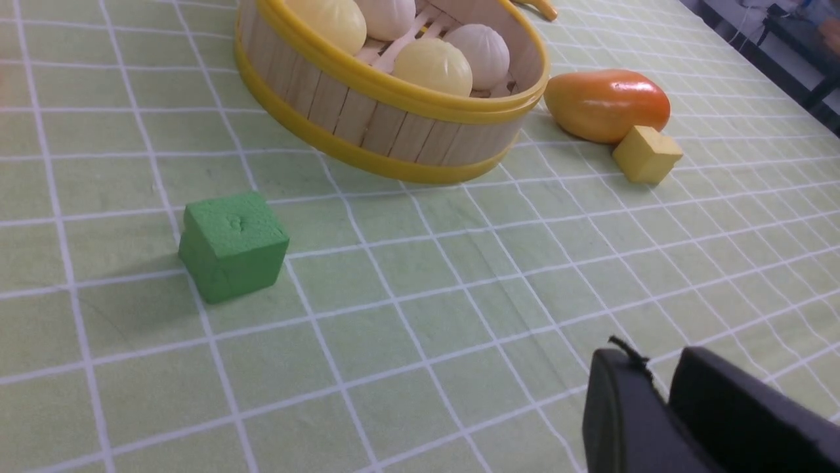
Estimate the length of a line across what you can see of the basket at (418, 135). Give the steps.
Physical size ≈ 20.0 cm
Opposite edges: (251, 91), (543, 91)
Size in pixels = 543 - 251 = 292 px
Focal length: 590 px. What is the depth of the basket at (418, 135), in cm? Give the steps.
Depth = focal length · physical size / size in pixels = 590 · 20.0 / 292 = 40.4 cm
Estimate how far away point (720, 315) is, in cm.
45.5
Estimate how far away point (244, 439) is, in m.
0.25
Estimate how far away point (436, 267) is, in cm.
36.8
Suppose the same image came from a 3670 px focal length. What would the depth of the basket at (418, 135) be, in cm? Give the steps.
Depth = focal length · physical size / size in pixels = 3670 · 20.0 / 292 = 251.4 cm
